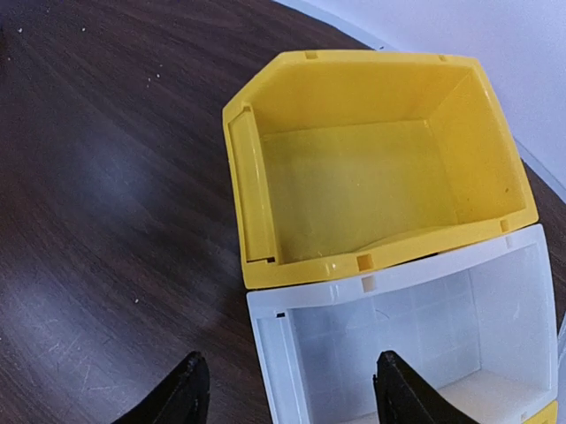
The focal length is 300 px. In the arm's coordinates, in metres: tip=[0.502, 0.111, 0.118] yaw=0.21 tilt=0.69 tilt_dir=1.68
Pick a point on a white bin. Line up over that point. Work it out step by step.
White bin: at (466, 313)
Spot straight below the gripper: (282, 341)
Offset right in the picture ≈ 0.149 m
Offset up in the picture ≈ 0.001 m
Picture right, in the arm's axes = (cos(yaw), sin(yaw)) = (cos(0.21), sin(0.21)) = (0.978, 0.208)
Picture up, in the arm's axes = (-sin(yaw), cos(yaw)) = (-0.208, 0.978)
Move = offset right · picture right + offset up · picture up = 0.149 · (0.978, 0.208) + 0.001 · (-0.208, 0.978) = (0.146, 0.032) m
New position = tip + move = (0.502, 0.111) + (0.146, 0.032) = (0.648, 0.143) m
Distance to move = √(0.146² + 0.032²) = 0.149 m
Lined up to begin with (within 0.02 m)? 0.149 ≥ 0.02, so no
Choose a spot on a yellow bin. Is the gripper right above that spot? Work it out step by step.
Yellow bin: at (374, 161)
Spot straight below the gripper: (282, 341)
Offset right in the picture ≈ 0.075 m
Offset up in the picture ≈ 0.124 m
Picture right, in the arm's axes = (cos(yaw), sin(yaw)) = (cos(0.21), sin(0.21)) = (0.978, 0.208)
Picture up, in the arm's axes = (-sin(yaw), cos(yaw)) = (-0.208, 0.978)
Move = offset right · picture right + offset up · picture up = 0.075 · (0.978, 0.208) + 0.124 · (-0.208, 0.978) = (0.048, 0.137) m
New position = tip + move = (0.502, 0.111) + (0.048, 0.137) = (0.550, 0.248) m
Distance to move = √(0.048² + 0.137²) = 0.145 m
Lined up (within 0.02 m)? 0.145 ≥ 0.02, so no
